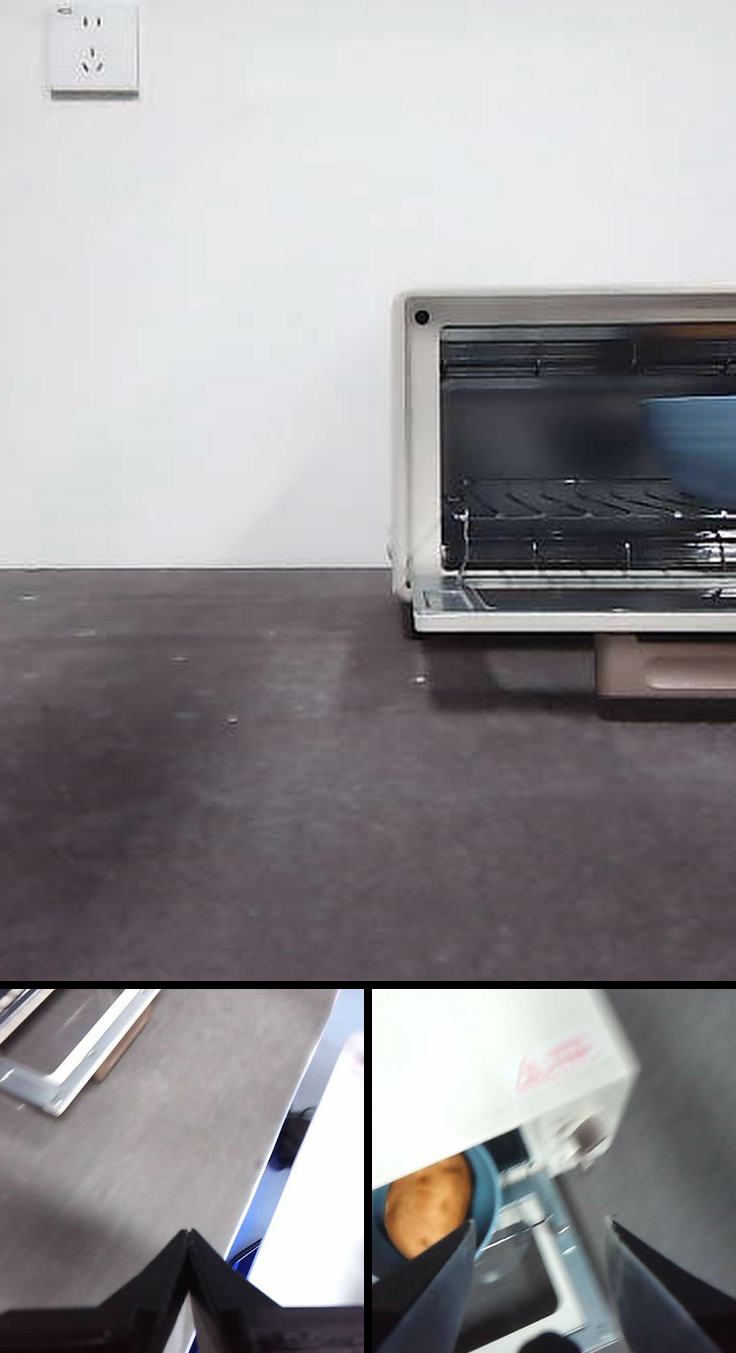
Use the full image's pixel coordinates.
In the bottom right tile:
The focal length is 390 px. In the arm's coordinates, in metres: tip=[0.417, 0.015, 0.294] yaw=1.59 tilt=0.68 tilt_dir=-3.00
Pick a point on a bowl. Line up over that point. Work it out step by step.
Bowl: pixel (487, 1182)
Where the gripper would land: (557, 1248)
Gap right in the picture ≈ -0.055 m
Gap up in the picture ≈ 0.051 m
Picture right, in the arm's axes = (cos(yaw), sin(yaw)) = (cos(1.59), sin(1.59)) = (-0.019, 1.000)
Picture up, in the arm's axes = (-sin(yaw), cos(yaw)) = (-1.000, -0.019)
Move = gap right × picture right + gap up × picture up = -0.055 × (-0.019, 1.000) + 0.051 × (-1.000, -0.019) = (-0.050, -0.056) m
New position = tip + move = (0.417, 0.015) + (-0.050, -0.056) = (0.367, -0.041) m
Length of the move = √((-0.050)² + (-0.056)²) = 0.075 m
Lined up to begin with (within 0.02 m)? 0.075 ≥ 0.02, so no
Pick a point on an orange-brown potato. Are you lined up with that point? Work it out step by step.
Orange-brown potato: pixel (428, 1202)
Where the gripper would land: (557, 1248)
Gap right in the picture ≈ -0.093 m
Gap up in the picture ≈ 0.034 m
Picture right, in the arm's axes = (cos(yaw), sin(yaw)) = (cos(1.59), sin(1.59)) = (-0.019, 1.000)
Picture up, in the arm's axes = (-sin(yaw), cos(yaw)) = (-1.000, -0.019)
Move = gap right × picture right + gap up × picture up = -0.093 × (-0.019, 1.000) + 0.034 × (-1.000, -0.019) = (-0.032, -0.094) m
New position = tip + move = (0.417, 0.015) + (-0.032, -0.094) = (0.385, -0.079) m
Length of the move = √((-0.032)² + (-0.094)²) = 0.099 m
Lined up (within 0.02 m)? 0.099 ≥ 0.02, so no
